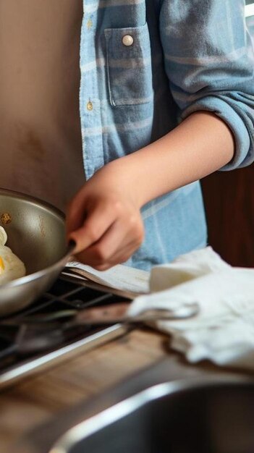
Input: How long is the shirt chest pocket please in meters?
Output: 0.11 m
